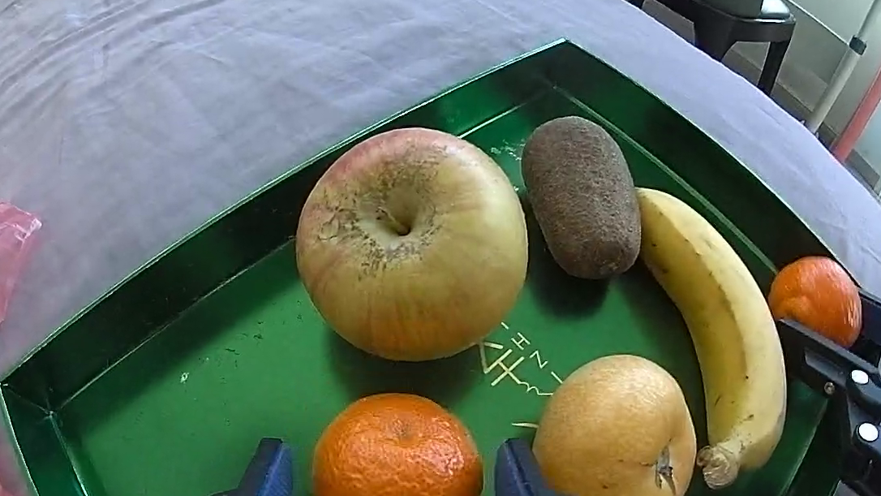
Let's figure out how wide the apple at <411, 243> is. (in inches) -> Approximately 2.6 in.
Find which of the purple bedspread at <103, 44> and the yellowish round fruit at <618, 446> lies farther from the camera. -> Looks like the purple bedspread.
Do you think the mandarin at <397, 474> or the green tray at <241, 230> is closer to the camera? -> the mandarin
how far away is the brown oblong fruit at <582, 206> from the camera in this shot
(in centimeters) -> Estimated at 16.3 cm.
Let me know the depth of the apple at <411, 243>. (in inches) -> It's roughly 5.0 in from the lens.
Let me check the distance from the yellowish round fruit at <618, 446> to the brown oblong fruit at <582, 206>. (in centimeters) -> Looks like 8.8 cm.
